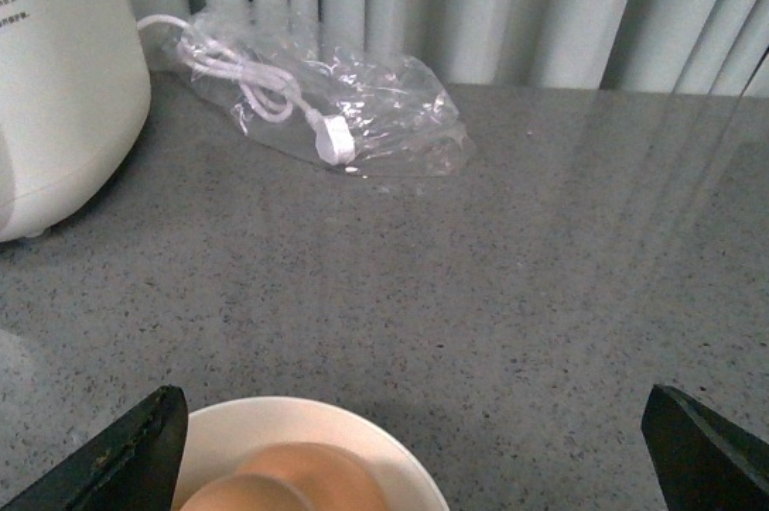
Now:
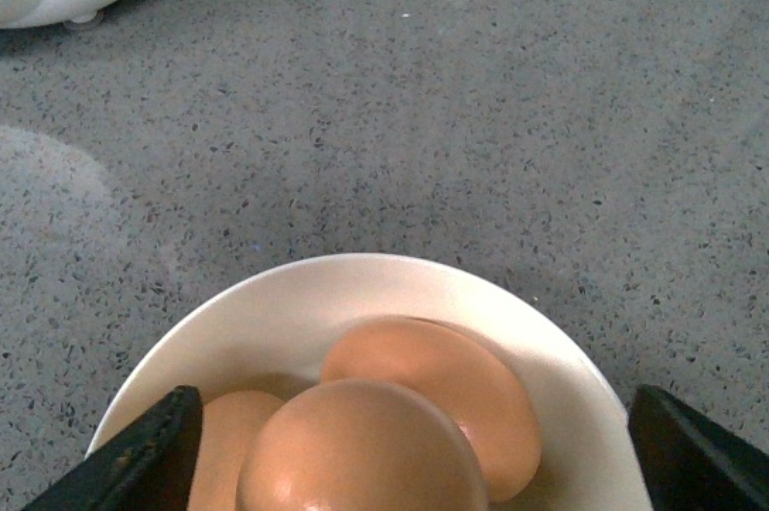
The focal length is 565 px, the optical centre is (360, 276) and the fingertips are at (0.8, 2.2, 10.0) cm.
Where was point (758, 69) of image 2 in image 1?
[549, 239]
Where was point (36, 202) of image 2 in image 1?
out of view
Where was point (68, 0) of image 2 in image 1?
[25, 223]
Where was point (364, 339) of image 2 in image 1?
[260, 459]
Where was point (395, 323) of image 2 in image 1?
[284, 447]
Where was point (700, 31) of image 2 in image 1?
[508, 215]
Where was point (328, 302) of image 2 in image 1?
[234, 437]
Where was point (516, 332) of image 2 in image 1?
[372, 447]
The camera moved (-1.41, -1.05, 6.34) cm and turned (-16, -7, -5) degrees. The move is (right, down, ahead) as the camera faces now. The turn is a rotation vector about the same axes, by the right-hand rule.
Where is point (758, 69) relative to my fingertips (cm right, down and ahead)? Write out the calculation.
Match in image 1: (549, 239)
Lens distortion: small
With the camera's turn undone = (549, 239) rotated by (16, 7, 5) degrees = (654, 89)
Shift in x = 654 - 758 = -104 px
Pixels from centre = 654 - 360 = 294 px
Depth = (focal length * move right - pixels from centre * move ahead) / shift = (565 * (-1.41) - 294 * 6.34) / (-104) = (-796.65 - 1863.96) / (-104) = -2660.61 / (-104) = 25.6 cm
Right of the camera ~ 18.3 cm
Down from the camera ~ -9.5 cm
From the fingertips = (right, down, depth) - fingertips = (18.3, -9.5, 25.6) - (0.8, 2.2, 10.0) = (17.5, -11.7, 15.6) cm
Between the fingers? no
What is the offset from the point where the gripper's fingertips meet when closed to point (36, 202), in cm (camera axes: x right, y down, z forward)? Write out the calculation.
Match in image 1: out of view, so can't triangulate
Depth by eye ~ 20.7 cm
Right of the camera ~ -12.0 cm
Down from the camera ~ -2.8 cm
From the fingertips = (right, down, depth) - fingertips = (-12.0, -2.8, 20.7) - (0.8, 2.2, 10.0) = (-12.8, -5.0, 10.7) cm
Between the fingers? no
